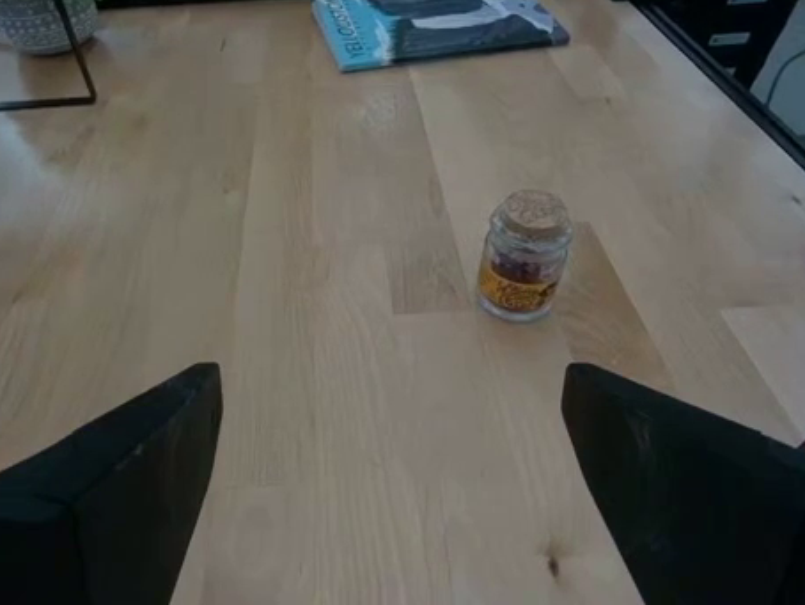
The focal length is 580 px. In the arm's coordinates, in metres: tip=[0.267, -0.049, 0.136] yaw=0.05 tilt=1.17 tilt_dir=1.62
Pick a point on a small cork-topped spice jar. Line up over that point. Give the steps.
Small cork-topped spice jar: pixel (529, 224)
Where the gripper would land: below the image
Error right in the image ≈ 0.074 m
Error up in the image ≈ 0.147 m
Image right, in the arm's axes = (cos(yaw), sin(yaw)) = (cos(0.05), sin(0.05)) = (0.999, 0.050)
Image up, in the arm's axes = (-sin(yaw), cos(yaw)) = (-0.050, 0.999)
Move = error right · image right + error up · image up = 0.074 · (0.999, 0.050) + 0.147 · (-0.050, 0.999) = (0.067, 0.151) m
New position = tip + move = (0.267, -0.049) + (0.067, 0.151) = (0.334, 0.102) m
Distance to move = √(0.067² + 0.151²) = 0.165 m
Lined up already (within 0.02 m)? 0.165 ≥ 0.02, so no
